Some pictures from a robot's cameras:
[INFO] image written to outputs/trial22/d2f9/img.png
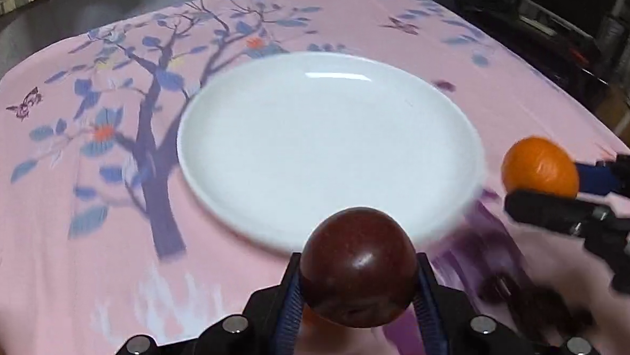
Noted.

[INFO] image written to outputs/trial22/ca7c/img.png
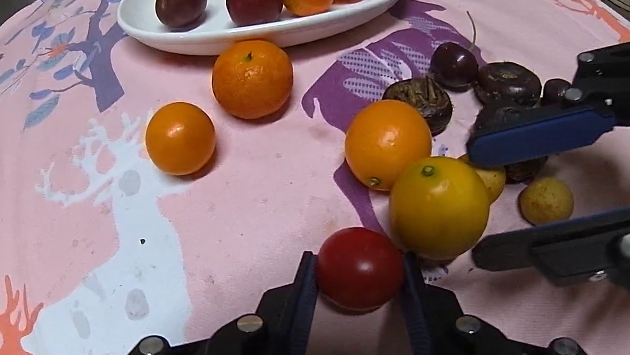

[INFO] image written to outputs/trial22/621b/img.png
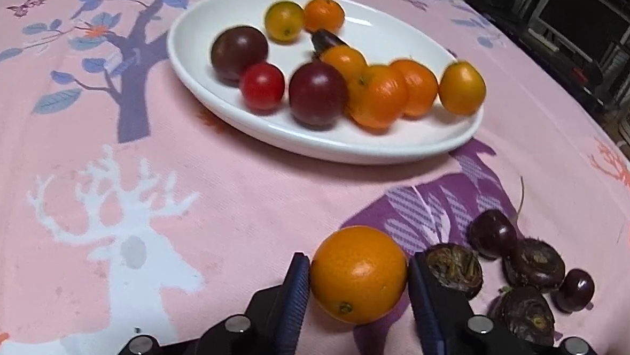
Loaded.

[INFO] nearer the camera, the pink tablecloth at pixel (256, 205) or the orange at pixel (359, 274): The orange.
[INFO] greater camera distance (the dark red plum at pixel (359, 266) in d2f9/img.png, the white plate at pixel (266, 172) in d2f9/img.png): The white plate.
